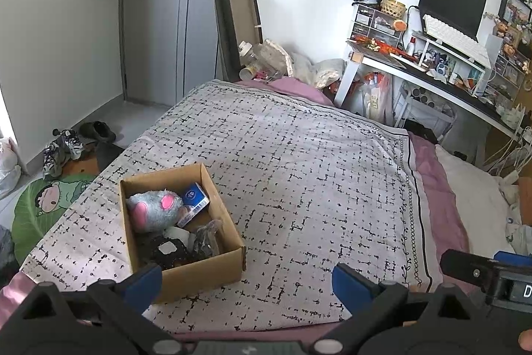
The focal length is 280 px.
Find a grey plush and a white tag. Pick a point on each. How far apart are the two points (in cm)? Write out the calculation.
Grey plush: pixel (154, 208), depth ≈ 40.5 cm
White tag: pixel (167, 250), depth ≈ 38.9 cm
Difference across the image ≈ 6.5 cm
Depth difference = 40.5 - 38.9 = 1.6 cm
Distance = sqrt(difference across the image^2 + depth difference^2) = sqrt(6.5^2 + 1.6^2) = 6.7 cm
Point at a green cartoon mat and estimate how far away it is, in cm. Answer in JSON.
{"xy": [49, 206], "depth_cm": 100.3}
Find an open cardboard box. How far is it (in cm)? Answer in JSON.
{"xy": [191, 281], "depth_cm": 35.6}
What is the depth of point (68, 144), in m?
1.196
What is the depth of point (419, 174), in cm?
69.6
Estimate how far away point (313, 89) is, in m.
0.988
